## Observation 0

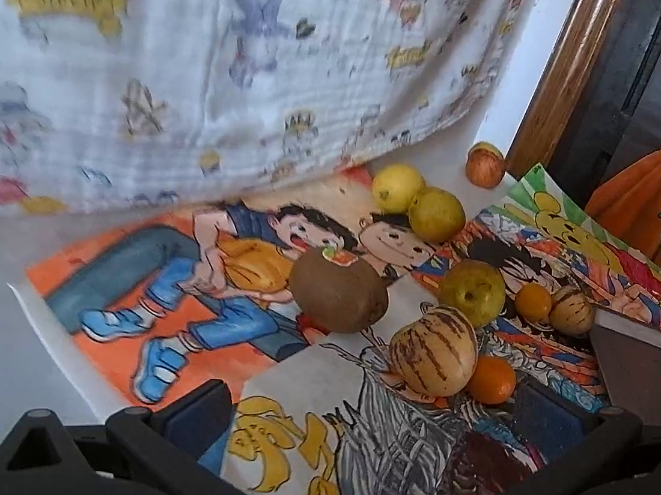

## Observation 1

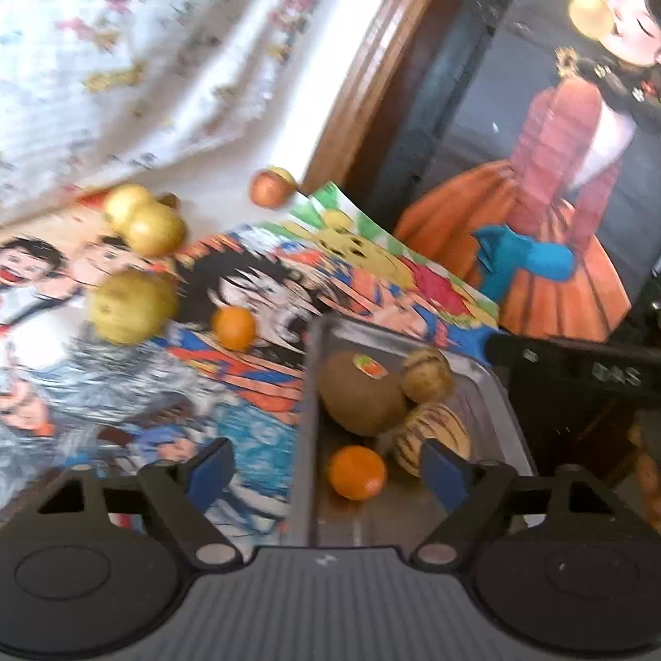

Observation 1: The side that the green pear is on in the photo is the left.
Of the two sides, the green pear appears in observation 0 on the right.
